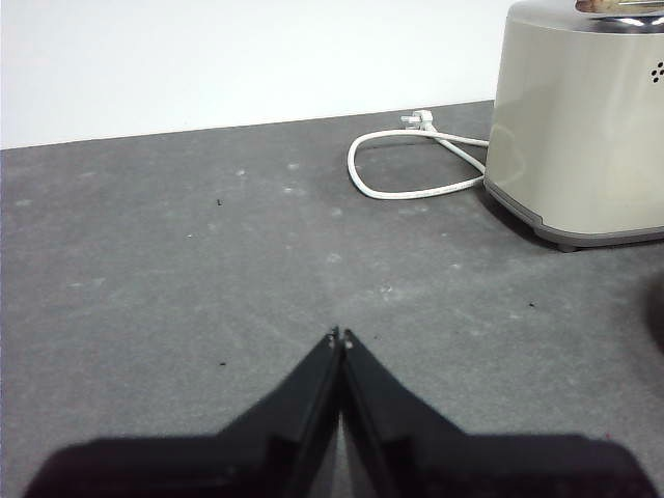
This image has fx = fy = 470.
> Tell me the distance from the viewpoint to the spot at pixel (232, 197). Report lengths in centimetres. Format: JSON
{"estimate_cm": 51.6}
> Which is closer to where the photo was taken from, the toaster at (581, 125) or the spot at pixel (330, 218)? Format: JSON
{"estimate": "toaster at (581, 125)"}
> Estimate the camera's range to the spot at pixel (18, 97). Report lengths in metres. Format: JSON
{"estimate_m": 0.651}
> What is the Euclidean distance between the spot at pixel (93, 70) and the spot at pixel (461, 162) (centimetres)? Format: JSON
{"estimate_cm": 51.8}
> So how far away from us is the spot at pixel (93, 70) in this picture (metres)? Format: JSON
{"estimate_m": 0.659}
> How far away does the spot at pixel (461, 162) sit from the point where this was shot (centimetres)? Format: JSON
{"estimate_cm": 58.2}
